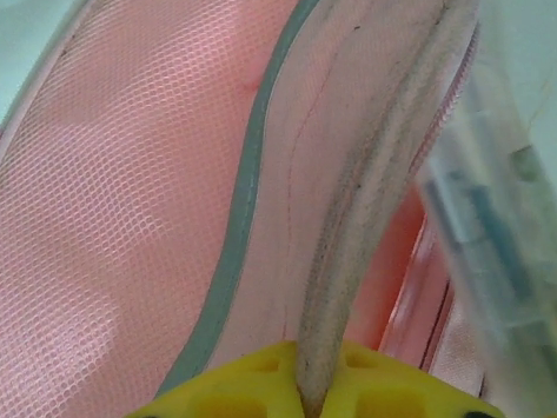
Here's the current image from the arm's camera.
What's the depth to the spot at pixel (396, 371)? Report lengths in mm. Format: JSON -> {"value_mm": 76}
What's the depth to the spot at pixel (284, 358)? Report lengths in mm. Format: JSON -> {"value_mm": 84}
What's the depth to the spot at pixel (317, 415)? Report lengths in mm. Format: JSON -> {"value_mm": 69}
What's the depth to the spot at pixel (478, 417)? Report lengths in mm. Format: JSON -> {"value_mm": 62}
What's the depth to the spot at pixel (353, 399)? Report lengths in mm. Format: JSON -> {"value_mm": 70}
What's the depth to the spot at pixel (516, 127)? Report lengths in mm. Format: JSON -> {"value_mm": 315}
